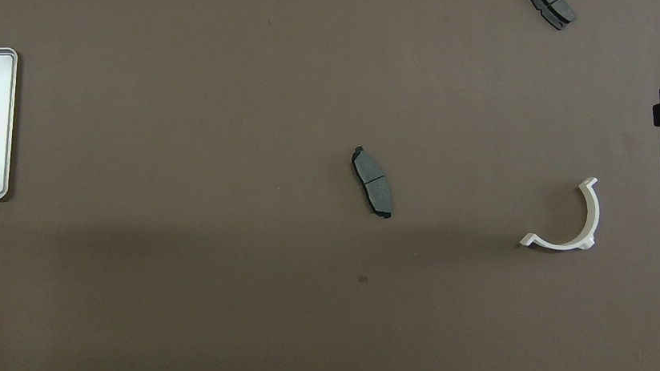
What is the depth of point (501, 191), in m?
0.864
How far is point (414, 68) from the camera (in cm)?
89.4
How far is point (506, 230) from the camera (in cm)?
85.9
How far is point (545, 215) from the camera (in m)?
0.861
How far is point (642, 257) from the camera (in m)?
0.854
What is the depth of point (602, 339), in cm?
84.3
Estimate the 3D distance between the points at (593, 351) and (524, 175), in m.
0.281
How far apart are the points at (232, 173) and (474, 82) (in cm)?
41.9
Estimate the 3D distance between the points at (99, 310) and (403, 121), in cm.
56.1
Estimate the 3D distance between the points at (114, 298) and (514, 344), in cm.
61.8
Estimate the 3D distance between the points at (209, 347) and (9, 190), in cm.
39.3
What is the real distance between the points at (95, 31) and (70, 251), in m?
0.352
